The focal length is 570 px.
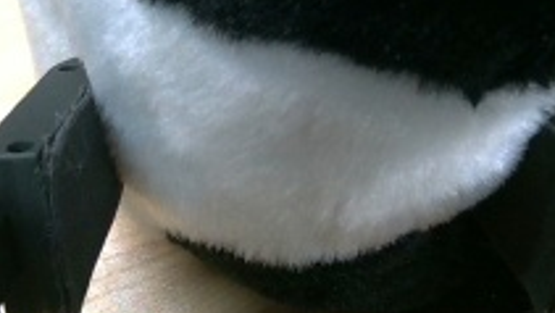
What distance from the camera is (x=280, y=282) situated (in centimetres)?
11.0

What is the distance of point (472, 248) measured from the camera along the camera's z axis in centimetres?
10.0

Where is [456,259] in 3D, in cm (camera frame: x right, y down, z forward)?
(3.0, 1.7, 9.9)

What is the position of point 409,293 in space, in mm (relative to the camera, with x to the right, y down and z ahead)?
(22, 23, 101)

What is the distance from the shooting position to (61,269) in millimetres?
79

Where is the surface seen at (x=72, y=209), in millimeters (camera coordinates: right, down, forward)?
(-29, 7, 80)

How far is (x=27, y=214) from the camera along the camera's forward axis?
7.5cm

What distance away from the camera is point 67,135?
78mm

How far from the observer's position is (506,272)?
0.345ft

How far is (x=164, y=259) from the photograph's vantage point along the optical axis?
134mm

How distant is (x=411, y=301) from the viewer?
10.1 centimetres

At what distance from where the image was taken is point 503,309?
0.104 metres
